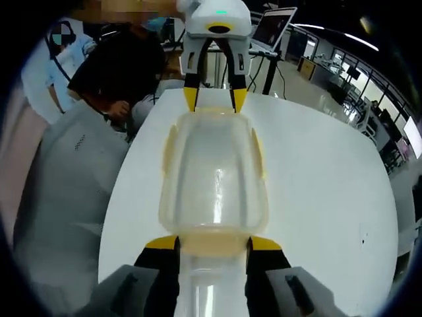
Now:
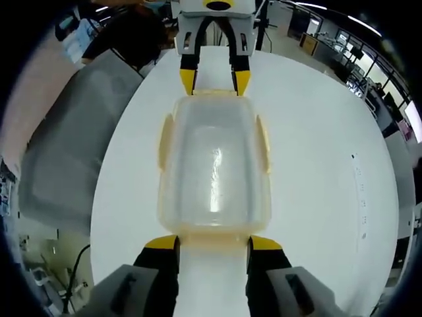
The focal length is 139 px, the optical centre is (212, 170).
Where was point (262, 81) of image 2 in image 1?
[286, 164]
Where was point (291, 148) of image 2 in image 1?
[307, 268]
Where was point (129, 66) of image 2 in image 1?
[109, 127]
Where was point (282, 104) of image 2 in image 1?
[308, 204]
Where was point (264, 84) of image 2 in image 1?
[288, 170]
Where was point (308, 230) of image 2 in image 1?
out of view
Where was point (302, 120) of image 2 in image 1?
[325, 222]
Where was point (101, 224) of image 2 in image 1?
out of view
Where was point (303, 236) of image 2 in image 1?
out of view
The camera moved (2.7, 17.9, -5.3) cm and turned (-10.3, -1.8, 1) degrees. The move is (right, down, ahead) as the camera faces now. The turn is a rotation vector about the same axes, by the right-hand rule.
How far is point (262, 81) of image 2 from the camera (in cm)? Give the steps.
In image 1: (286, 164)
Lens distortion: too large to triangulate
Depth ~ 30.2 cm
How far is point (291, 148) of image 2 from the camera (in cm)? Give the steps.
In image 1: (307, 268)
Lens distortion: too large to triangulate
Depth ~ 22.7 cm
